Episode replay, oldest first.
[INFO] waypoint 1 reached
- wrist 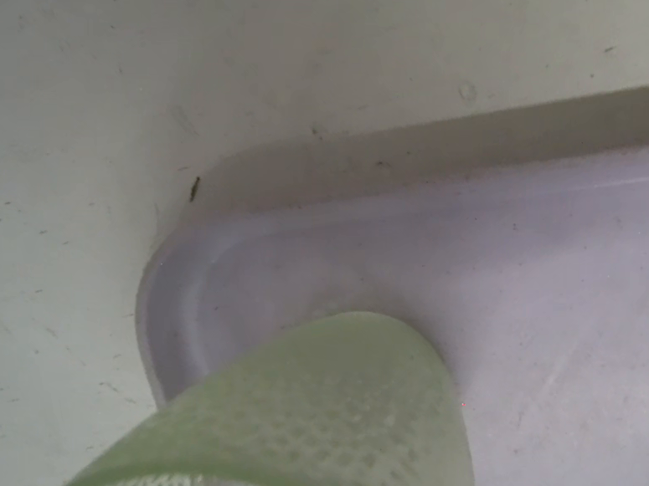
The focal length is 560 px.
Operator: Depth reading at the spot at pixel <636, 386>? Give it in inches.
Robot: about 5.1 inches
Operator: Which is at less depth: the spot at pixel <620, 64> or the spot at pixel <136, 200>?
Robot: the spot at pixel <620, 64>
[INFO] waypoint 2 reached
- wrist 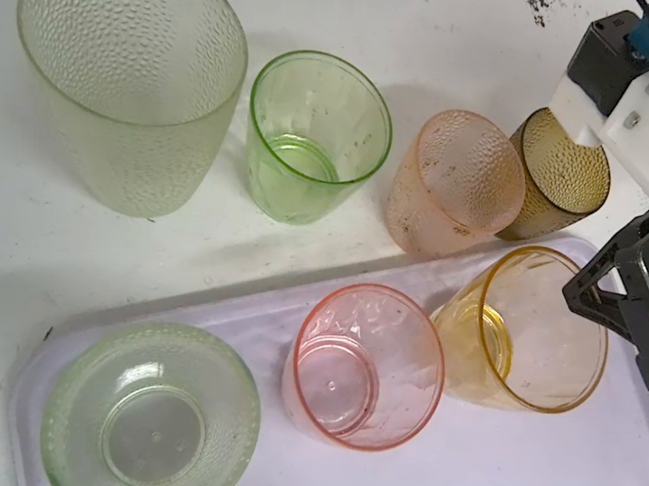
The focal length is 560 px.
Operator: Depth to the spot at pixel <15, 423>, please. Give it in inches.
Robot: about 11.6 inches
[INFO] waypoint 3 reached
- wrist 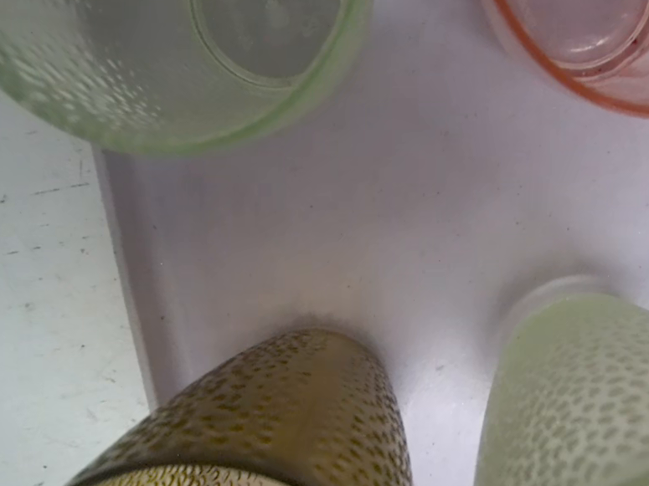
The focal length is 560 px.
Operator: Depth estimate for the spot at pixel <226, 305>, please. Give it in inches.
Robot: about 7.8 inches
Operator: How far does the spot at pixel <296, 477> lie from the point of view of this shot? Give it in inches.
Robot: about 3.9 inches
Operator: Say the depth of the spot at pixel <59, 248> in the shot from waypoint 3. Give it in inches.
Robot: about 8.2 inches
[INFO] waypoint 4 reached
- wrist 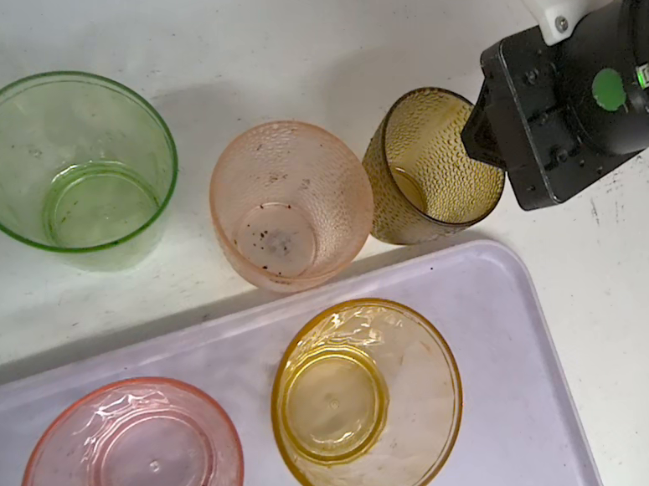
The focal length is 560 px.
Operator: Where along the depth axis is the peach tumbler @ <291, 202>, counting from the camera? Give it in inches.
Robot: about 14.0 inches
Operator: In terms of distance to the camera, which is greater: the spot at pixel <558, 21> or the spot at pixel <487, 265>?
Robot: the spot at pixel <487, 265>
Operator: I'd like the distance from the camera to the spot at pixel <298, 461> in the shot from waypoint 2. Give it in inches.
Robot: about 12.6 inches
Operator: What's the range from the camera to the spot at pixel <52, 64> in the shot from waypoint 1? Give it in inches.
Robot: about 6.5 inches
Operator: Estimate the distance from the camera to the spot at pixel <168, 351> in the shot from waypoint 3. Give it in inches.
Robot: about 7.9 inches
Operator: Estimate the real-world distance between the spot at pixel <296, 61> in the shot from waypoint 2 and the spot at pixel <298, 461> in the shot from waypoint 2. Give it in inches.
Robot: about 7.9 inches
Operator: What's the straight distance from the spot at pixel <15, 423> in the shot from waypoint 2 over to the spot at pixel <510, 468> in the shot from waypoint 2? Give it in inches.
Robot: about 10.4 inches
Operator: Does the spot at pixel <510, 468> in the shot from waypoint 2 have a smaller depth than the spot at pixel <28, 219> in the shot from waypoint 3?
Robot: no
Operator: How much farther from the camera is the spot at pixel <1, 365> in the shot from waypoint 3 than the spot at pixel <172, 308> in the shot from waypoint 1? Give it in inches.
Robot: 2.0 inches
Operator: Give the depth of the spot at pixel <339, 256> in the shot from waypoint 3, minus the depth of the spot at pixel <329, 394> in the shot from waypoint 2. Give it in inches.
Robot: -5.7 inches
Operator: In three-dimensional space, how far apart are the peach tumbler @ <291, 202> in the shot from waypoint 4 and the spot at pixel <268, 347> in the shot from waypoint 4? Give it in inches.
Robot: about 3.2 inches
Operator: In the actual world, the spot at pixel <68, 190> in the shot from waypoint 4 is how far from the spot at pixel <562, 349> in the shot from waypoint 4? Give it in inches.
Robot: about 12.0 inches
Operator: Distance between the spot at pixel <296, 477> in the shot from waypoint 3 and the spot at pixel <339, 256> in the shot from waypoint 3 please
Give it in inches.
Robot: about 3.8 inches
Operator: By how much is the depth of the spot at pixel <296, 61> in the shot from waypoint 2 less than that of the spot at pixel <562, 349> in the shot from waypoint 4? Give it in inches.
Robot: 1.9 inches
